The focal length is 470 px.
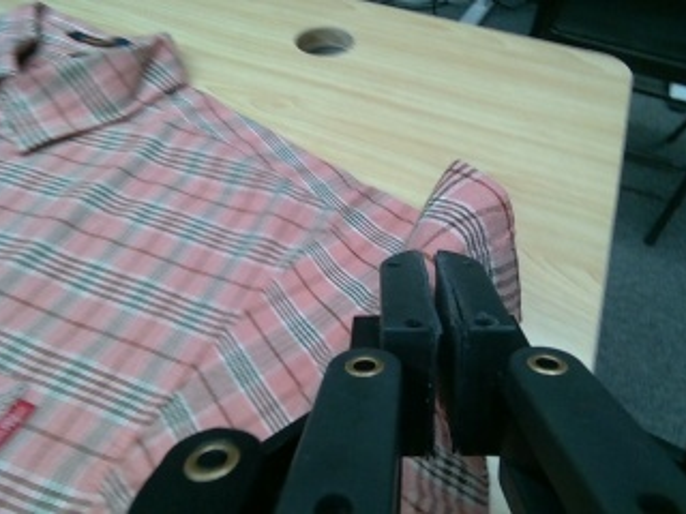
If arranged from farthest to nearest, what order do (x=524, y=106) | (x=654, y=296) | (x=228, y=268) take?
(x=654, y=296) > (x=524, y=106) > (x=228, y=268)

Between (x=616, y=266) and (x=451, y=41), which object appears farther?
(x=616, y=266)

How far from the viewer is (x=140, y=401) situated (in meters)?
0.20

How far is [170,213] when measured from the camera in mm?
272

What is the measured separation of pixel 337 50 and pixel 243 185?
17.9 cm

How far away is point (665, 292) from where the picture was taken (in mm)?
970

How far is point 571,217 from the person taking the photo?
26.7 cm

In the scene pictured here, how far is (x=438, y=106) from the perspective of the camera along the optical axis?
33.8cm

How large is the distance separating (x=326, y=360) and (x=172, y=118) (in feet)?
0.68

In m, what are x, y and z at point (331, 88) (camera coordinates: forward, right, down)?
(0.354, -0.008, -0.127)

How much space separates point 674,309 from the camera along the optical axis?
942 millimetres

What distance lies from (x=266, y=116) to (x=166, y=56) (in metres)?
0.09

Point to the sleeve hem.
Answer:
[474, 215]

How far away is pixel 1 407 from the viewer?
0.20 metres

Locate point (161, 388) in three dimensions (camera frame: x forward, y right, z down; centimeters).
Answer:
(20.7, -7.7, 5.7)

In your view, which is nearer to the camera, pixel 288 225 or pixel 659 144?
pixel 288 225

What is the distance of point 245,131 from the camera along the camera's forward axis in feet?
1.04

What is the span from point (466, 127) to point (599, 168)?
0.09 m
